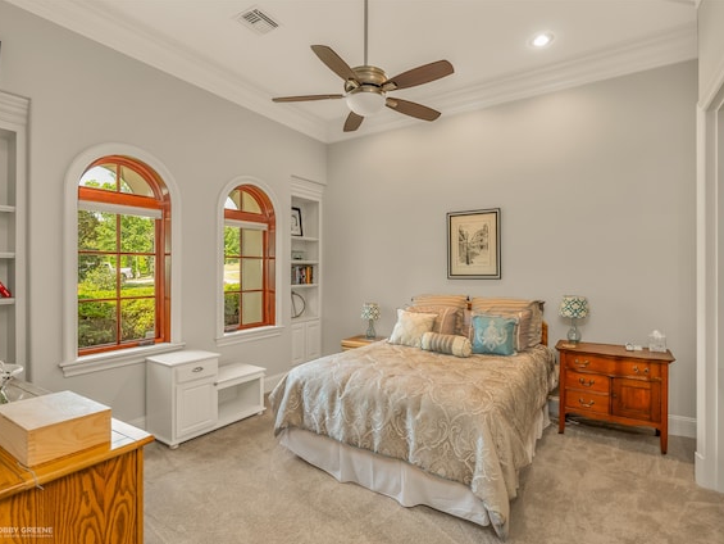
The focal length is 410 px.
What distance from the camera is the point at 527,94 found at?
3.92m

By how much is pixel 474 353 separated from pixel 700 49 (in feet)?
8.58

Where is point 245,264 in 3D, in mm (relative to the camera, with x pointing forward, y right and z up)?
(4611, -1314, 79)

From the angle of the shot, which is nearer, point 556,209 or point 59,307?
point 59,307

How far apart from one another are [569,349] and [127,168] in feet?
13.1

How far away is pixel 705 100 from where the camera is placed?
2432 millimetres

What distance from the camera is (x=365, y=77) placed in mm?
2377

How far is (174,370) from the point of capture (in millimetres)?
3195

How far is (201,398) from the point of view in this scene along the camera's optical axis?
3.37m

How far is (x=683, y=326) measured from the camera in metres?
3.27

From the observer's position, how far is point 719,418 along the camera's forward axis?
241cm

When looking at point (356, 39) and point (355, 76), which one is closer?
point (355, 76)

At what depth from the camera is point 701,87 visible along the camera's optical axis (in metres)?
2.54

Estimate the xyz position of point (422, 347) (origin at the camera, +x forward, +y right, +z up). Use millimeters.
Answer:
(3481, 522, -646)

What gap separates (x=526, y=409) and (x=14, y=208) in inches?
143

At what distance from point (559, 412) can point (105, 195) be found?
414 centimetres

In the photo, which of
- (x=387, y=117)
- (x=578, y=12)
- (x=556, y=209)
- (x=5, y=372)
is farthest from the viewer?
(x=387, y=117)

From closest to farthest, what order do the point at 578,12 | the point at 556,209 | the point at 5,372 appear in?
the point at 5,372, the point at 578,12, the point at 556,209

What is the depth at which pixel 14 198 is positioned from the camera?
274cm

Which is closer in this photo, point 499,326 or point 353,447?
point 353,447

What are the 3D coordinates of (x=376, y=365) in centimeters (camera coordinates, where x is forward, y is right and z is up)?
(294, 11, -68)

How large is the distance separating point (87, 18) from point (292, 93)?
6.15 ft

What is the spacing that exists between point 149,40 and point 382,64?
6.43ft
